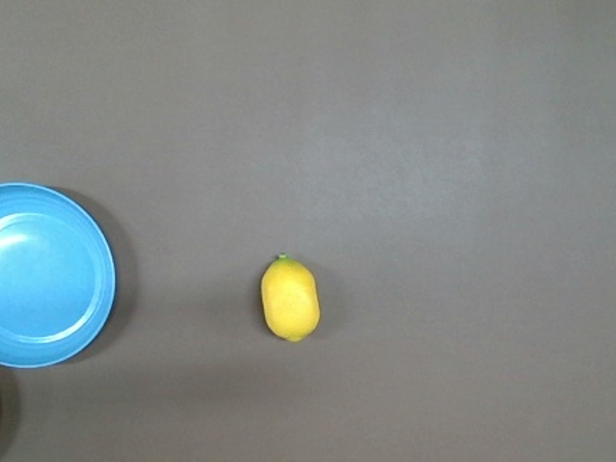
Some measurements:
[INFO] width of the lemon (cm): 5.4
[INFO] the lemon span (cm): 9.1
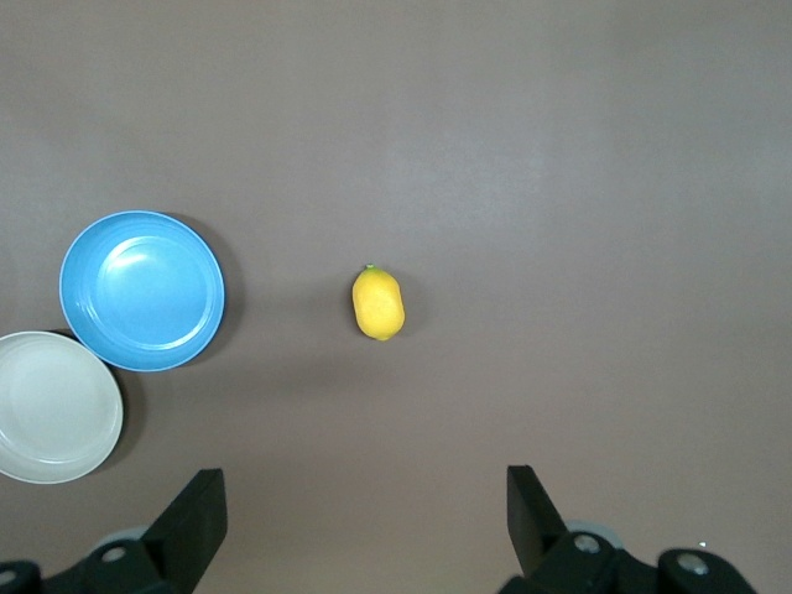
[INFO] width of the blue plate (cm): 19.6
